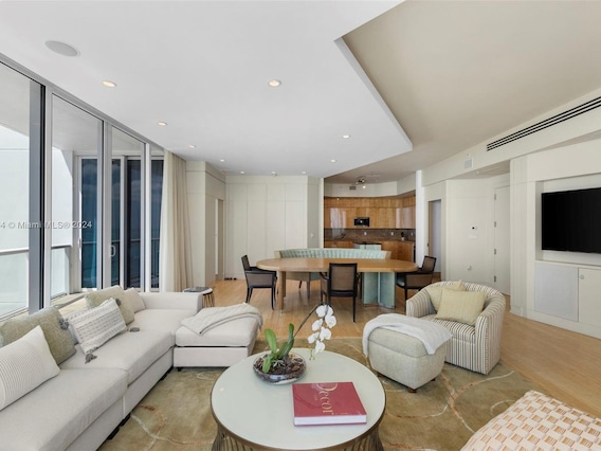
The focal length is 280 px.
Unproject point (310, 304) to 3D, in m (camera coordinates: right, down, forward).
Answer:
(0.17, 1.42, 5.04)

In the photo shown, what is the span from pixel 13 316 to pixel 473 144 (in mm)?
7089

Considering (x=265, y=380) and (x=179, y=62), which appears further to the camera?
(x=179, y=62)

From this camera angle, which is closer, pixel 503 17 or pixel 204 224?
pixel 503 17

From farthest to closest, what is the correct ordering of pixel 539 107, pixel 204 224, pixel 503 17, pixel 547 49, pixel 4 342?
pixel 204 224
pixel 539 107
pixel 547 49
pixel 503 17
pixel 4 342

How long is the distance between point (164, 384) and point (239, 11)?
116 inches

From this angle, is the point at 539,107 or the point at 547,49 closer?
the point at 547,49

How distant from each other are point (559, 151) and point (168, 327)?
5.49 m

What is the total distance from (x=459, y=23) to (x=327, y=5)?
119 cm

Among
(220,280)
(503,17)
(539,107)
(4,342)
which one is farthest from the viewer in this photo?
(220,280)

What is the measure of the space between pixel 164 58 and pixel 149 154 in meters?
3.01

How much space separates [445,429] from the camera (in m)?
1.95

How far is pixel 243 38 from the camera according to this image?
198cm

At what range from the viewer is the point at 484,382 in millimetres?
2554

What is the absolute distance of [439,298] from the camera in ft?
10.7

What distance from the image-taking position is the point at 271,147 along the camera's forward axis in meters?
4.94

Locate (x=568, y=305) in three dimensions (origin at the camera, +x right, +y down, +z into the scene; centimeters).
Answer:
(366, 109, 389)

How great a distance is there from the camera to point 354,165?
6.26 metres

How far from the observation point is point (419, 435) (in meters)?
1.88

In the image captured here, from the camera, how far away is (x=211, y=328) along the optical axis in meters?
2.70

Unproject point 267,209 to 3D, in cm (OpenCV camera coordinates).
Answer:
(-94, -46, 778)

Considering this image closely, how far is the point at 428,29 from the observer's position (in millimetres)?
2224

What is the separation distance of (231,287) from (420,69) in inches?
218
